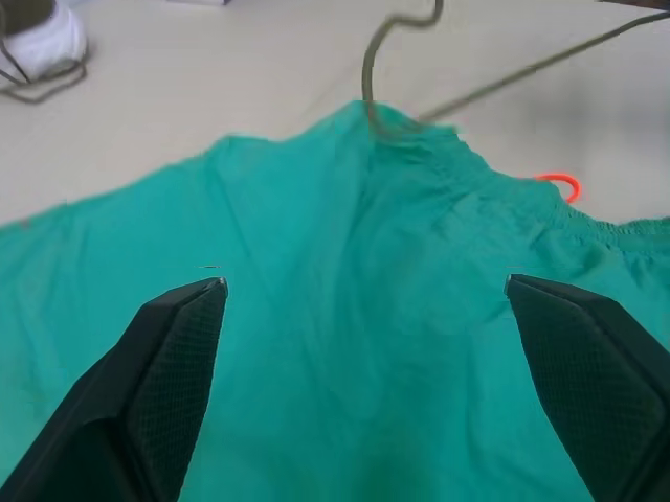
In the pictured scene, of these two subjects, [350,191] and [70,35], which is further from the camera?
[70,35]

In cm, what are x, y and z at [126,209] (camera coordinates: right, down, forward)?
(-14.4, -3.0, 28.6)

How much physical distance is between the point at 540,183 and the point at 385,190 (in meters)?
0.100

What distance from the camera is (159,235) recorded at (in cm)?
27.0

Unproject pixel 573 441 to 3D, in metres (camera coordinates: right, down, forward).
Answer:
(0.045, 0.036, 0.077)

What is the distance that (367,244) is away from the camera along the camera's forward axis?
25.2 centimetres

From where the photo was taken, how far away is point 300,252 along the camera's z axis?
0.826 ft

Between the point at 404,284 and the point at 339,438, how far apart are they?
0.089 metres

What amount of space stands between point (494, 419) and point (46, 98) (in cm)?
48.1

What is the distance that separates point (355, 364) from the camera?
0.209 meters

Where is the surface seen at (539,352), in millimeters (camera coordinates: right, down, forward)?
(45, 22, 90)

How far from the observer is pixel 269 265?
24.6 cm

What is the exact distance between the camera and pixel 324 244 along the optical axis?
256 millimetres

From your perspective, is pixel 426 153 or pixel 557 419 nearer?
pixel 557 419

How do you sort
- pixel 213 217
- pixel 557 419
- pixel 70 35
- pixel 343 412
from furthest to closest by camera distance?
pixel 70 35
pixel 213 217
pixel 343 412
pixel 557 419

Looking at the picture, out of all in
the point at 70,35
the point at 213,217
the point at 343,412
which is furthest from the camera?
the point at 70,35

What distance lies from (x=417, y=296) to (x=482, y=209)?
76 millimetres

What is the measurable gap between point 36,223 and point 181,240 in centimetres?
10.6

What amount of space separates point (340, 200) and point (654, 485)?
0.231 metres

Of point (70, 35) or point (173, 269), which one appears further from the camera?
point (70, 35)

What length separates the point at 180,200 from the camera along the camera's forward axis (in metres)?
0.288

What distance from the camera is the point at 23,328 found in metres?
0.231

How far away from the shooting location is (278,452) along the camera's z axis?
0.604 ft
